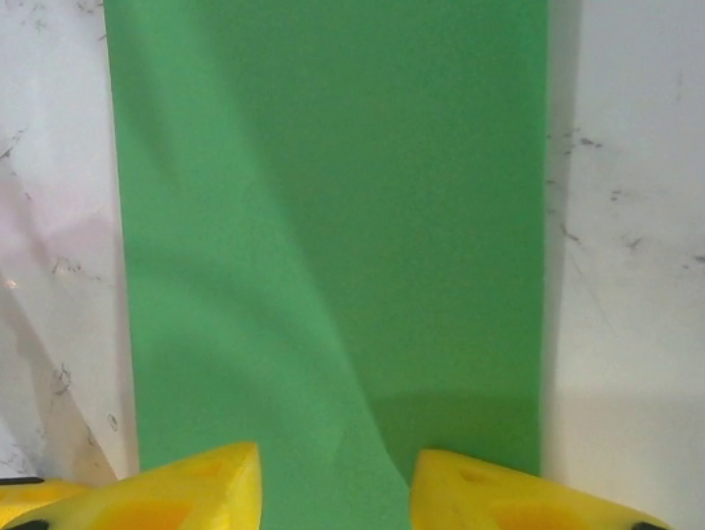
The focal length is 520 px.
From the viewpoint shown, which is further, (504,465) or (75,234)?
(75,234)

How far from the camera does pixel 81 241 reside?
0.140 metres

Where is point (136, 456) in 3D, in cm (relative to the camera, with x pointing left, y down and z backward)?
(6.0, 5.3, -14.1)

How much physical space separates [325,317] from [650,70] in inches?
2.50

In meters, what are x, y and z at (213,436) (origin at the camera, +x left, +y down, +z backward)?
(0.033, 0.041, -0.122)

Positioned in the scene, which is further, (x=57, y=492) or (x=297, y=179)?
(x=57, y=492)

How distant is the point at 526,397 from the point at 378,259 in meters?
0.032

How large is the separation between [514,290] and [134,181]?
92mm

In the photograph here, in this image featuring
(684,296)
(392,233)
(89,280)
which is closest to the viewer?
(684,296)

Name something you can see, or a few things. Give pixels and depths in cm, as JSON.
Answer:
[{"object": "paper", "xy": [329, 188], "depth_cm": 9.4}]

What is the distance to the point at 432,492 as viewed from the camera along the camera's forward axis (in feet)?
0.270

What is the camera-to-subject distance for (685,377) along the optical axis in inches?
2.70

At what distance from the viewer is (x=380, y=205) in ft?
0.290

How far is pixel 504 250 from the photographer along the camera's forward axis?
78 mm

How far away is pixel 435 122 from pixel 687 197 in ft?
0.117

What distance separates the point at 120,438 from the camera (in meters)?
0.144

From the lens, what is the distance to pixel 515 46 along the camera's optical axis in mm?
73

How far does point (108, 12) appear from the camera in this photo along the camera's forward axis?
11.9cm
